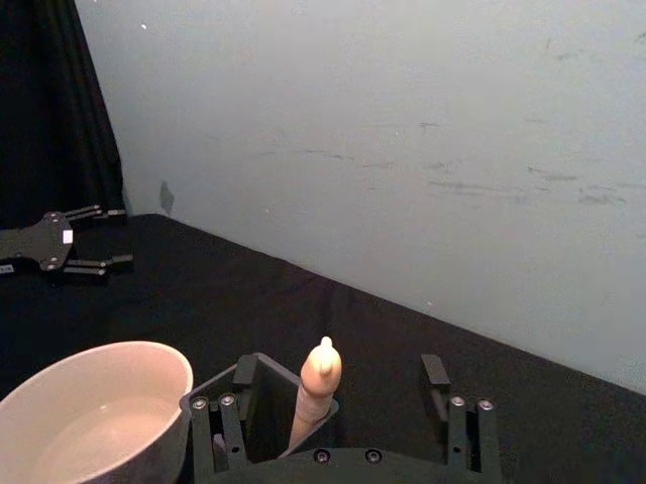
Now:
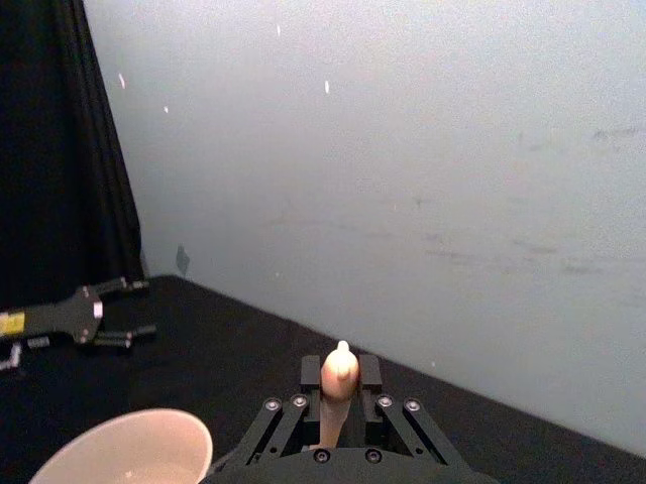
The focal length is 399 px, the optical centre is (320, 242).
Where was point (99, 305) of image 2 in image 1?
[69, 231]
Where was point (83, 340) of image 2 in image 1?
[50, 267]
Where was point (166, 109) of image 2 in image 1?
[144, 26]
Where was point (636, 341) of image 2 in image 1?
out of view
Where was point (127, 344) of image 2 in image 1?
[101, 272]
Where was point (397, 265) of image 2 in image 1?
[395, 198]
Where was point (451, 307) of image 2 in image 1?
[452, 242]
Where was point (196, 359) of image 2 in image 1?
[180, 296]
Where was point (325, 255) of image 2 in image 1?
[318, 188]
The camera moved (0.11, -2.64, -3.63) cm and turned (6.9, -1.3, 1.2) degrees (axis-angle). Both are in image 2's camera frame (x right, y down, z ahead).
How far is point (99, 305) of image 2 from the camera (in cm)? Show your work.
In image 1: (69, 231)
Lens distortion: small
Corrected for the turn = (69, 231) rotated by (-6.9, 1.3, -1.2) degrees = (81, 284)
Shift in y = 284 - 305 = -21 px
Pixels from centre = 284 - 242 = 42 px
Depth = (focal length · move down - pixels from centre · move ahead) / shift = (399 · (-2.64) - 42 · (-3.63)) / (-21) = (-1053.36 - (-152.46)) / (-21) = -900.9 / (-21) = 42.9 cm
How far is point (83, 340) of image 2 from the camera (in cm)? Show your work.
In image 1: (50, 267)
Lens distortion: small
Corrected for the turn = (50, 267) rotated by (-6.9, 1.3, -1.2) degrees = (60, 321)
Shift in x = 60 - 83 = -23 px
Pixels from centre = 60 - 320 = -260 px
Depth = (focal length · move right - pixels from centre · move ahead) / shift = (399 · 0.11 - (-260) · (-3.63)) / (-23) = (43.89 - 943.8) / (-23) = -899.91 / (-23) = 39.1 cm
